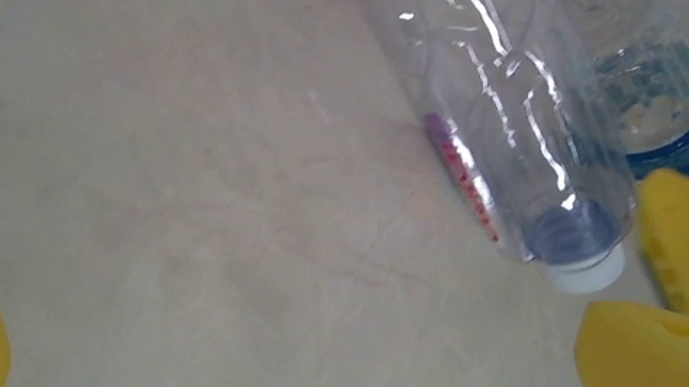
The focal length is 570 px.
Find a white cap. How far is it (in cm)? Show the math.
Position in the image: (586, 276)
Opposite edges: (552, 283), (624, 262)
Apparent size = sqrt((624 - 552)**2 + (283 - 262)**2) = 75 px
True size ~ 2.8 cm
Depth = focal length * true size / apparent size = 570 * 2.8 / 75 = 21.3 cm
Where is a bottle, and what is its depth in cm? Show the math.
Position in the image: (495, 73)
Opposite edges: (408, 93), (562, 19)
Apparent size = sqrt((562 - 408)**2 + (93 - 19)**2) = 171 px
True size ~ 5.6 cm
Depth = focal length * true size / apparent size = 570 * 5.6 / 171 = 18.7 cm
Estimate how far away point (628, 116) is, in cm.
25.9
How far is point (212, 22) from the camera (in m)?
0.15
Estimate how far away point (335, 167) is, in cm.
17.8
